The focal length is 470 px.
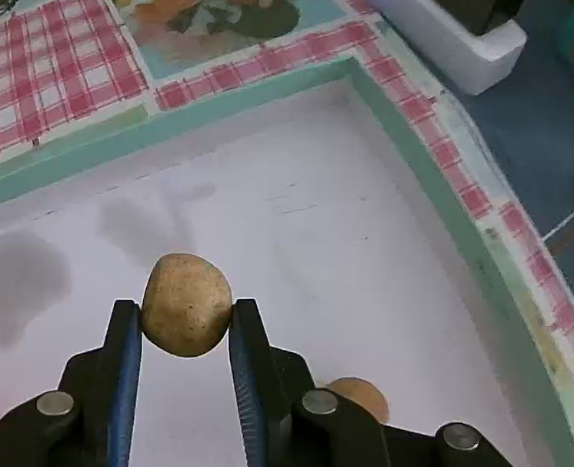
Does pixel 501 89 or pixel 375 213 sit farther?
pixel 501 89

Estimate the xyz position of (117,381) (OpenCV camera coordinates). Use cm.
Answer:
(-3.2, 3.0, 8.5)

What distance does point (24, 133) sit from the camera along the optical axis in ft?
0.65

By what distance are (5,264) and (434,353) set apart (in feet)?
0.59

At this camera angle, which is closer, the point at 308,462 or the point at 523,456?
the point at 308,462

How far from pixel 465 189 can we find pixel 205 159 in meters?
0.12

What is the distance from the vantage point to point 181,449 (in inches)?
6.07

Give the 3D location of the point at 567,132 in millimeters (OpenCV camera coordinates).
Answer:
(164, -51, 233)

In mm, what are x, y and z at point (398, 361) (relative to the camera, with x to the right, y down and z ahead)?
(44, 49, 174)

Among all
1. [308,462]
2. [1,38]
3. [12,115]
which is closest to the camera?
[308,462]

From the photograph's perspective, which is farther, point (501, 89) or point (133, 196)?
point (501, 89)

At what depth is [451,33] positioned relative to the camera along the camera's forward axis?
22.2 cm

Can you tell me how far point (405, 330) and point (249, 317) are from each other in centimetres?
8.8

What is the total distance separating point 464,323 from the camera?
181mm

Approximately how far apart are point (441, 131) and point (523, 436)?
14.2 cm

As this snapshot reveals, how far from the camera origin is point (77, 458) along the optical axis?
6.8cm

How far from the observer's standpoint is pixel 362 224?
0.638 ft

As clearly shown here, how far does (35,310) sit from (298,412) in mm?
133

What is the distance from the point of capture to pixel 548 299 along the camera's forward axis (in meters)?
0.19

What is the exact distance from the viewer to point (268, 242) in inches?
7.41

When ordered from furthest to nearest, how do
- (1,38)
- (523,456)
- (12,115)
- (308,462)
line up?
(1,38) > (12,115) > (523,456) > (308,462)

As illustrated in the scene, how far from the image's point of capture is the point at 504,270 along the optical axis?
0.530 ft

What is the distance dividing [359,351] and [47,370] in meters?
0.12
